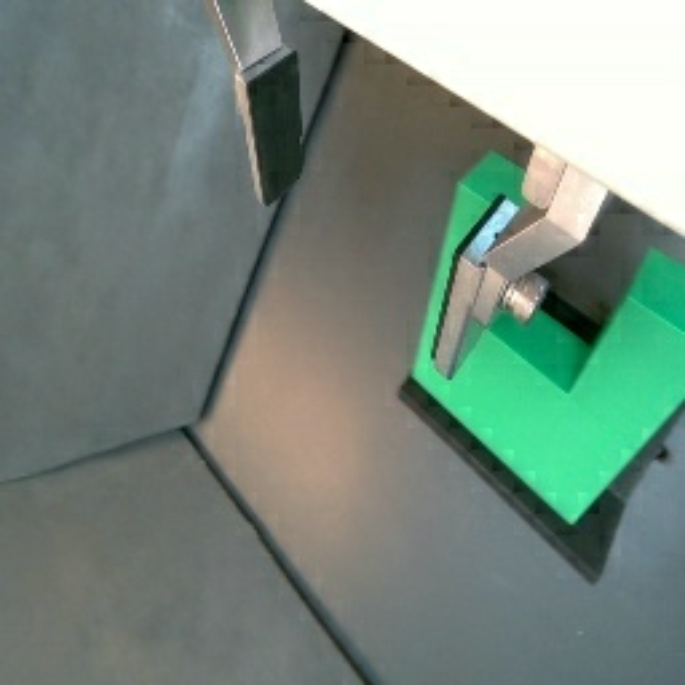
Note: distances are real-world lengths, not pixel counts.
1. Please estimate how far pixel (343, 223) lies from pixel (46, 408). A rough figure will do.
The distance is about 26 cm.
2. Please estimate how far pixel (630, 418) lies from pixel (268, 576). A rough figure will do.
The distance is about 25 cm.
3. Please estimate how far pixel (30, 188) lies from pixel (563, 226). A rough figure will do.
The distance is about 34 cm.
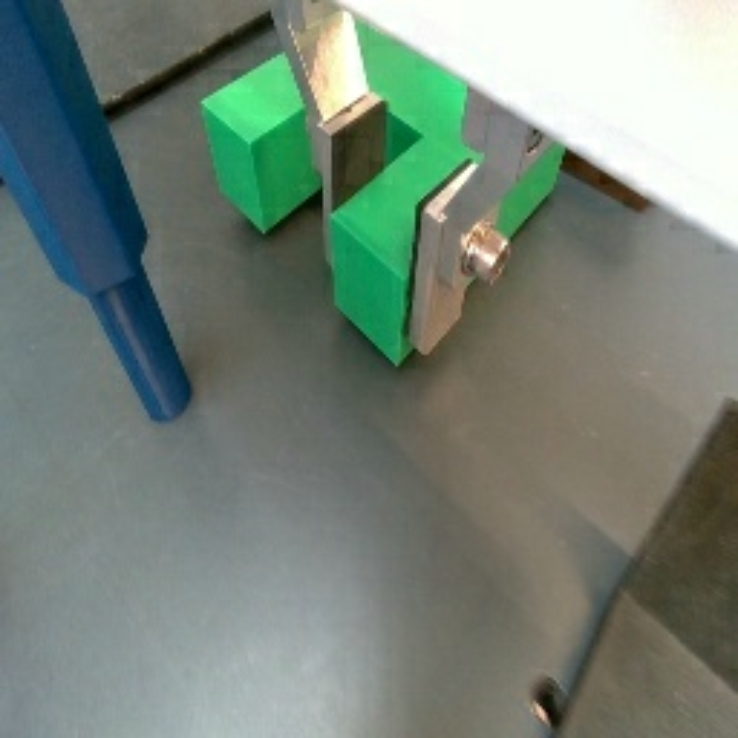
4. Please estimate how far pixel (330, 699) lies from pixel (292, 183). A rough figure will do.
The distance is about 15 cm.
5. Please estimate how far pixel (416, 341) lies from pixel (203, 641). A rough figure will do.
The distance is about 9 cm.
6. Please estimate how far pixel (185, 263) lies from pixel (511, 465). A rough figure will do.
The distance is about 13 cm.
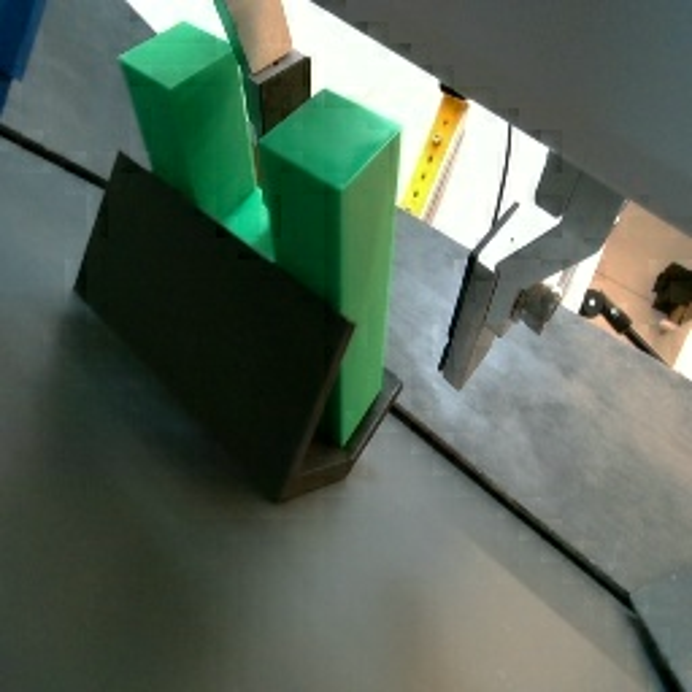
7. Please estimate how far pixel (368, 374) lies from pixel (136, 193). A rough figure will do.
The distance is about 11 cm.
8. Please estimate how far pixel (609, 423) lies from pixel (214, 528). A rough figure will do.
The distance is about 36 cm.
9. Please estimate how far pixel (593, 77) lies from pixel (660, 325). A rough figure will do.
The distance is about 467 cm.
